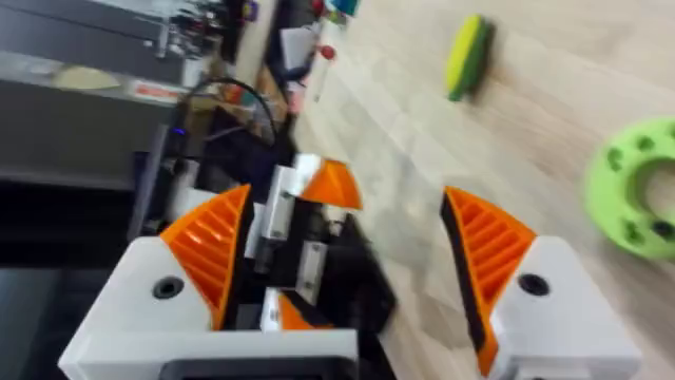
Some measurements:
Estimate how far from the lens the point at (33, 15) is. Give it in m. Round it. Answer: 2.4
i need the depth for the point at (349, 95)
Give it in m. Round it. Answer: 0.7
Could you estimate how far the point at (5, 92) is from the camera in m? Round it. Answer: 1.9
Measure the point at (33, 15) to the point at (429, 16), straight line. Give it in m. Round it. Answer: 2.9
What depth would a depth sensor at the camera report for the point at (108, 168) in m? Round it. Answer: 2.1
Which of these two is further from the camera: the point at (504, 248), the point at (429, 16)? Answer: point at (429, 16)
